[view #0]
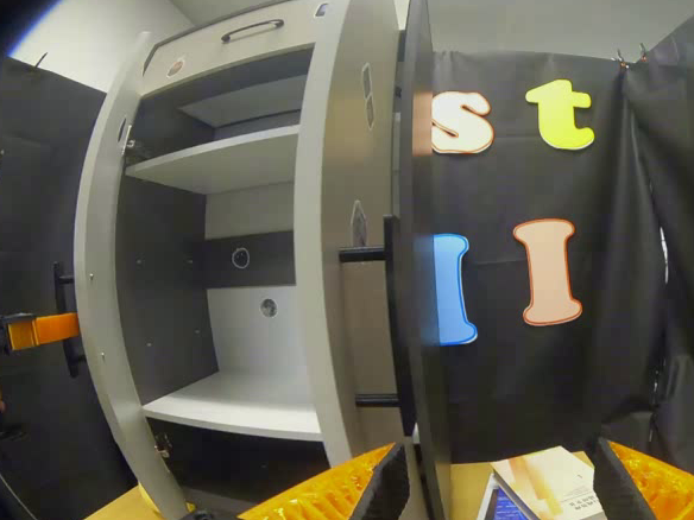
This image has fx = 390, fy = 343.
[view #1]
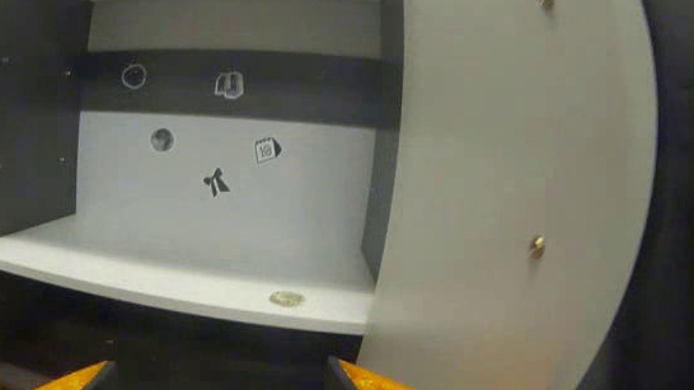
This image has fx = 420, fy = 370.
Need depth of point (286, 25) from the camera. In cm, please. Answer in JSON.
{"estimate_cm": 58.3}

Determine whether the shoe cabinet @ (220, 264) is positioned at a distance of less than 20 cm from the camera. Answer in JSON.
{"estimate": false}

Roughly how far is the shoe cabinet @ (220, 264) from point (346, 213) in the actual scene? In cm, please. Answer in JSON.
{"estimate_cm": 23.1}

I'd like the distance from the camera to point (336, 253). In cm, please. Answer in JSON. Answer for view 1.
{"estimate_cm": 60.8}

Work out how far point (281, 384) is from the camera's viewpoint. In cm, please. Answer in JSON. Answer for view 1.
{"estimate_cm": 50.8}

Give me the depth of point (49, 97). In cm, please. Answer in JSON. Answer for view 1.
{"estimate_cm": 46.7}

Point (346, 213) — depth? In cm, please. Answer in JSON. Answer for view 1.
{"estimate_cm": 63.8}

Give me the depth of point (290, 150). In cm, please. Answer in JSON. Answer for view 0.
{"estimate_cm": 58.3}

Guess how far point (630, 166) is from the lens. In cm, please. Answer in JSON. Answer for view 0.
{"estimate_cm": 78.6}

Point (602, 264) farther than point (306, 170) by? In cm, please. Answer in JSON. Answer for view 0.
{"estimate_cm": 62.2}

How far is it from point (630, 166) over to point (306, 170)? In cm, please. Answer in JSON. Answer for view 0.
{"estimate_cm": 99.5}

